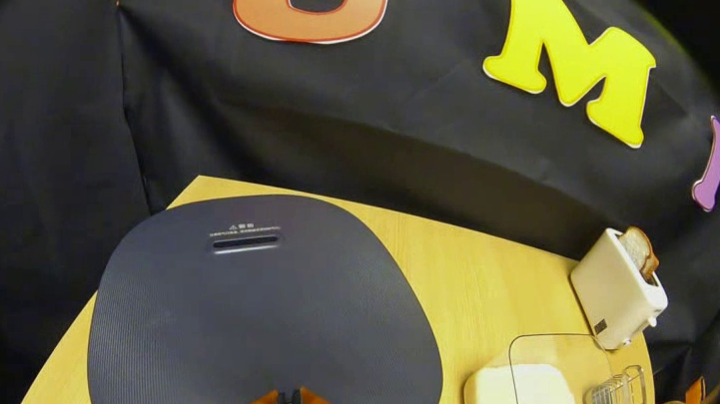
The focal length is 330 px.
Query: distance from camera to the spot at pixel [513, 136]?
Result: 49.9 cm.
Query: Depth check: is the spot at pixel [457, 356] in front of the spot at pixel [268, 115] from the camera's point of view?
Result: Yes.
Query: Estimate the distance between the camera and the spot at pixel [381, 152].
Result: 57.8 cm.
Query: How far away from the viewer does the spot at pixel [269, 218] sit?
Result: 23.8 cm.
